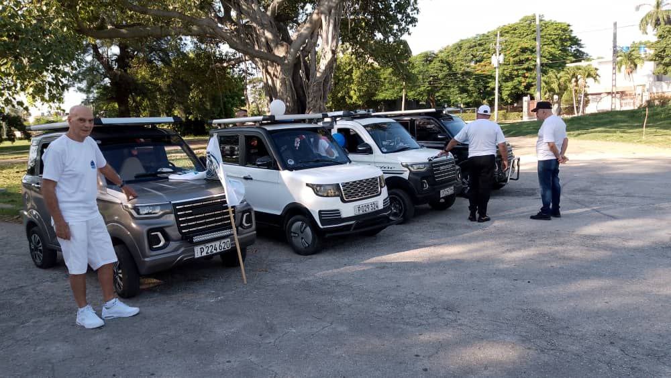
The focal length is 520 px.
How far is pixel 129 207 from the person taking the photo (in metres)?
5.64

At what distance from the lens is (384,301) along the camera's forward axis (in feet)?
17.5

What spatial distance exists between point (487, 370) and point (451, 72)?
223 ft

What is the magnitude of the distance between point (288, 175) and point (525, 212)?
4.70 metres

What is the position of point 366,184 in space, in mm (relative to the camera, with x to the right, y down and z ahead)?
(445, -59, 7625)

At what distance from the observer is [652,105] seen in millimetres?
45156

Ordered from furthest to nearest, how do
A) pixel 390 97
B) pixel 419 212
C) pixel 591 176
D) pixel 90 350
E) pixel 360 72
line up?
pixel 390 97, pixel 360 72, pixel 591 176, pixel 419 212, pixel 90 350

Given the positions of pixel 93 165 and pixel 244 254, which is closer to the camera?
pixel 93 165

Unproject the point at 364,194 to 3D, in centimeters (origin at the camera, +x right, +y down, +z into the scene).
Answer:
(42, 8, 759)

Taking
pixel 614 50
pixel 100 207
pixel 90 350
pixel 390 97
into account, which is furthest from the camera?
pixel 390 97

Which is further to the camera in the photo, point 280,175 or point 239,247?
point 280,175

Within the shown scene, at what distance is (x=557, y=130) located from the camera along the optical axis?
8836mm

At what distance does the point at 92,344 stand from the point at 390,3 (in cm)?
1908

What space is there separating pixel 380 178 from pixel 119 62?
27406mm

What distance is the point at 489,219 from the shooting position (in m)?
9.09

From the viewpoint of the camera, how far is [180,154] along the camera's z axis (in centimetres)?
721

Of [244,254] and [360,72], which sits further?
[360,72]

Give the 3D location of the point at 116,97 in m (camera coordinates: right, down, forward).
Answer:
(-12.98, -5.41, 31.00)

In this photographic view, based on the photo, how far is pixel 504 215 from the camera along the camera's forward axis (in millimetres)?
9531

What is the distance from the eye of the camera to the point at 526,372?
377 cm

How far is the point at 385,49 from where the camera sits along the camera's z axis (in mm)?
22188

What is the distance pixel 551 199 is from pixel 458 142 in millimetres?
1851

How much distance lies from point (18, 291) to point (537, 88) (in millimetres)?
38876
